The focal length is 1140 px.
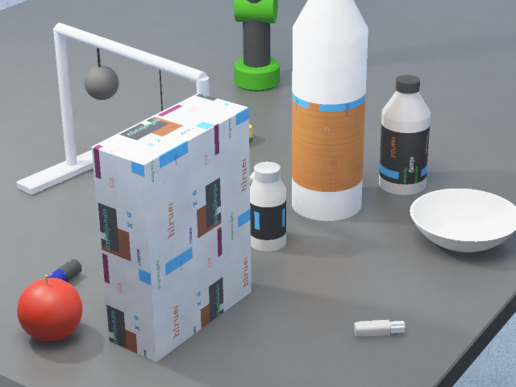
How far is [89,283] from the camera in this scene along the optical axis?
50.24 inches

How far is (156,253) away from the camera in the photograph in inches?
42.99

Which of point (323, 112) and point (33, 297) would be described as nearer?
point (33, 297)

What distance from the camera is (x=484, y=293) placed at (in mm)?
1250

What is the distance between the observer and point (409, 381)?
1.111m

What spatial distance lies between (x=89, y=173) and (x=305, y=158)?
0.318 metres

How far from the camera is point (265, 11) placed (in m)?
1.709

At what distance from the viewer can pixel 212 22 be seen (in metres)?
2.056

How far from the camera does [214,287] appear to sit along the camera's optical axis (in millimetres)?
1193

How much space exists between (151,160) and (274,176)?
0.278m

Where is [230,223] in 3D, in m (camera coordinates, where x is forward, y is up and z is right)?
(1.185, -0.031, -0.028)

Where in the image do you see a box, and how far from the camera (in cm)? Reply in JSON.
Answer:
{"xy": [173, 222], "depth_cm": 110.2}

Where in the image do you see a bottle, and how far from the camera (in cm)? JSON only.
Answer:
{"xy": [405, 139], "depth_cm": 142.2}

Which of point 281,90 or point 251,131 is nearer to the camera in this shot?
point 251,131

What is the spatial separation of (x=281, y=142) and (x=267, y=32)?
0.225 m

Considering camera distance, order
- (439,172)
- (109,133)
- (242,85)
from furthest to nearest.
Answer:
(242,85) → (109,133) → (439,172)

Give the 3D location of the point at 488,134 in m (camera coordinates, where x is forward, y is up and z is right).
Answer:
(1.619, 0.084, 0.328)

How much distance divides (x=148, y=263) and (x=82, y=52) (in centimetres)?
91.2

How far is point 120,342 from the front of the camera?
1.165 m
